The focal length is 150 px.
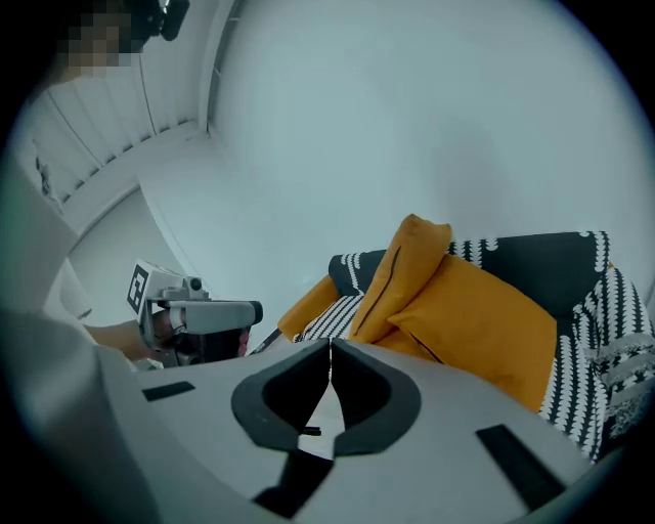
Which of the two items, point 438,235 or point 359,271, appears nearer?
point 438,235

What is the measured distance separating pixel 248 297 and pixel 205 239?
30.37 inches

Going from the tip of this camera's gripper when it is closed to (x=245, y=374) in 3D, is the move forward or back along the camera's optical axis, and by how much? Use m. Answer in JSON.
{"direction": "back", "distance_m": 0.050}

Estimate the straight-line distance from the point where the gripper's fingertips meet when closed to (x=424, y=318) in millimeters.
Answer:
396

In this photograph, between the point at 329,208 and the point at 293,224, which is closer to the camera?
the point at 329,208

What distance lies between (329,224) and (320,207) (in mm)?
133

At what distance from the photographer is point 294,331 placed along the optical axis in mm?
1031

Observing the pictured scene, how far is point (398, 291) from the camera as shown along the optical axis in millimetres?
396

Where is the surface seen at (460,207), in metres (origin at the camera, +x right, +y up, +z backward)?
(0.512, 0.216, -0.483)

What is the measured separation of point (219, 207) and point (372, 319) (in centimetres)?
182.6

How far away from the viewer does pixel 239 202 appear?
1.556 meters

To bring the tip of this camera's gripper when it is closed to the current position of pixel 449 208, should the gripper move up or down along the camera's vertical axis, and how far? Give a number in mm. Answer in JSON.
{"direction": "up", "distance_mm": 271}

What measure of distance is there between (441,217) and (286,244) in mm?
1483

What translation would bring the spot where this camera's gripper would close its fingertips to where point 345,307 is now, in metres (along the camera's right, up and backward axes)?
(0.120, -0.269, -0.962)

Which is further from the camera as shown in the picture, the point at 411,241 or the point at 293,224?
the point at 293,224

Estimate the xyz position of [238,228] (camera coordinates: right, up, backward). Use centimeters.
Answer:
(-100.0, 37.1, -155.0)

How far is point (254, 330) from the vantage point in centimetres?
161.6

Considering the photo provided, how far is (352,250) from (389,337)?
0.642 m

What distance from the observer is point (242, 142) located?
119.4 cm

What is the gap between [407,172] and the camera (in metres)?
0.552

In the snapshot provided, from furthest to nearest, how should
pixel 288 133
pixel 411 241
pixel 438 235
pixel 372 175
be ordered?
pixel 288 133 → pixel 372 175 → pixel 438 235 → pixel 411 241

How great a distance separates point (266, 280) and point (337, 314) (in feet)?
3.420

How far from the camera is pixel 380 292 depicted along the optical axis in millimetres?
437

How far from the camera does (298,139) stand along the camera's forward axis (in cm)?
80.5

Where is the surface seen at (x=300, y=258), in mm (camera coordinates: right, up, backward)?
(-313, 41, -1644)

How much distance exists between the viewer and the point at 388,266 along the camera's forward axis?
400 millimetres

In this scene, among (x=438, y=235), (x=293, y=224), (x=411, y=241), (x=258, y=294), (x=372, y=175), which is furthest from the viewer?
(x=258, y=294)
